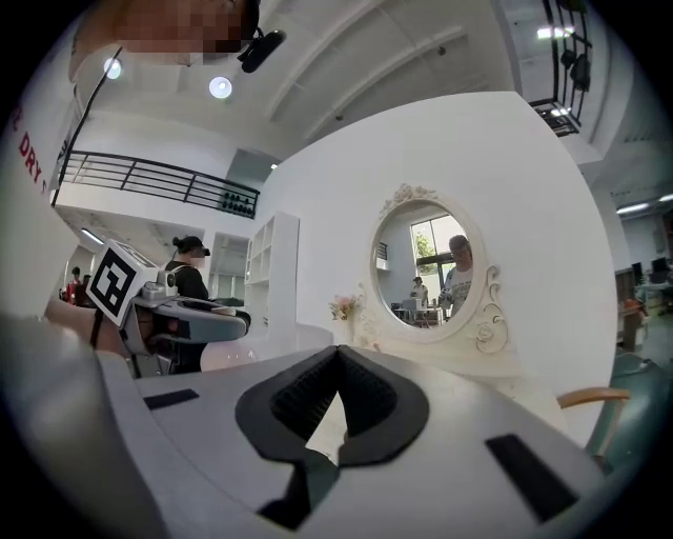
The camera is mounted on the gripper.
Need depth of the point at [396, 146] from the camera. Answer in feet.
roughly 2.6 feet

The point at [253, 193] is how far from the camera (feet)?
roughly 11.5 feet

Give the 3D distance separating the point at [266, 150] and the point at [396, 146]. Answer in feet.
roughly 15.1 feet

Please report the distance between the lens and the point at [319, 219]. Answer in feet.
roughly 4.2 feet

